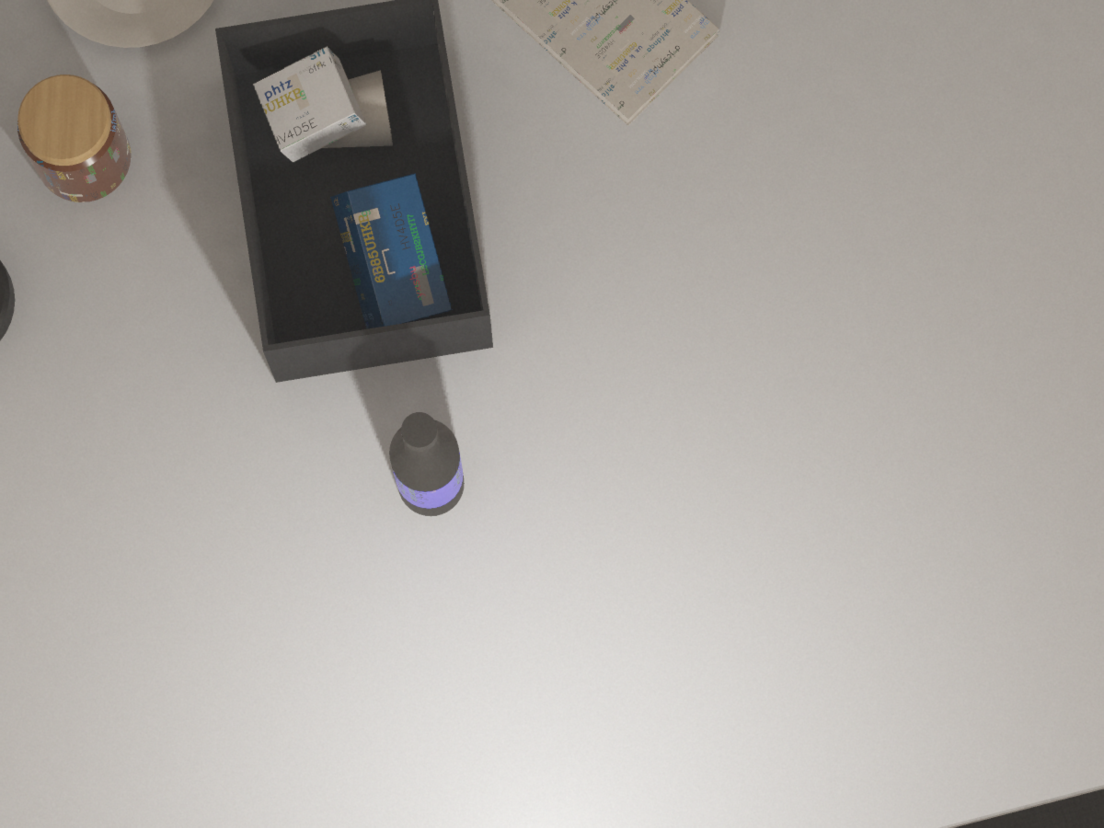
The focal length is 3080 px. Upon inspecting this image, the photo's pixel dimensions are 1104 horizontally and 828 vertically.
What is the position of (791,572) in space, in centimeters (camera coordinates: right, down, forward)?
(21.4, 14.2, 276.0)

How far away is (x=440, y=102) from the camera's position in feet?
9.360

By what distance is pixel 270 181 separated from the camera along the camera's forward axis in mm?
2837

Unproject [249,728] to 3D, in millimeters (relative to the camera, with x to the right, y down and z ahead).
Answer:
(-268, 278, 2732)

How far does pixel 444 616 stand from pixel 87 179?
0.507m

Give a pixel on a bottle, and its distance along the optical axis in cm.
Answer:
(427, 465), 260.9 cm

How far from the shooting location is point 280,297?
9.230 feet

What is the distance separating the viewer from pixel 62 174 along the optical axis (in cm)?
274.5

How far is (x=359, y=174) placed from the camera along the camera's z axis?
2.838 meters

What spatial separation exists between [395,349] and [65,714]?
436 mm

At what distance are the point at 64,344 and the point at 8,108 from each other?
0.765 ft

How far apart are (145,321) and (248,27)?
28.7cm

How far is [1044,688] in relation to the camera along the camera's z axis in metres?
2.736

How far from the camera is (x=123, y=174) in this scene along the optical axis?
2.827 m

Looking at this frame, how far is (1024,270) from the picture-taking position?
9.249 feet
